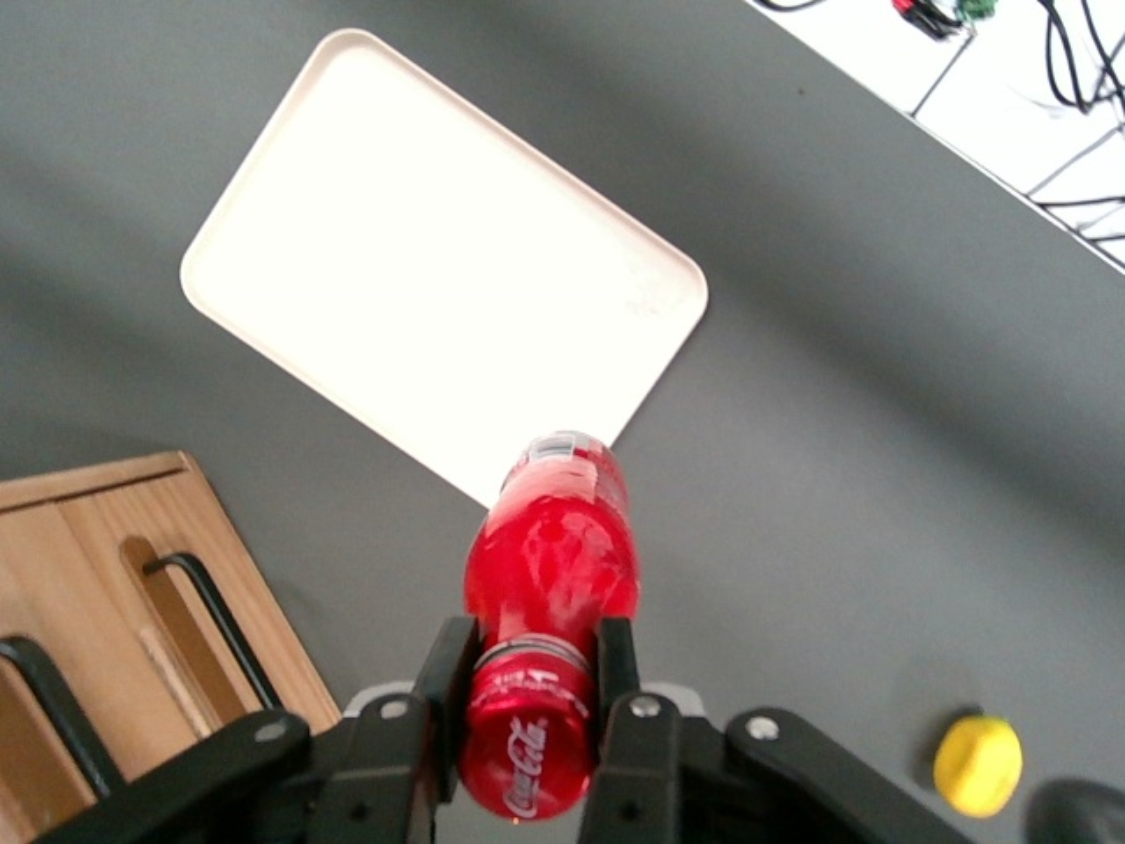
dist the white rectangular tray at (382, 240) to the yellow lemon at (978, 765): 67 cm
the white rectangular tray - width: 27 cm
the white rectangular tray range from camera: 57 cm
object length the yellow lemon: 9 cm
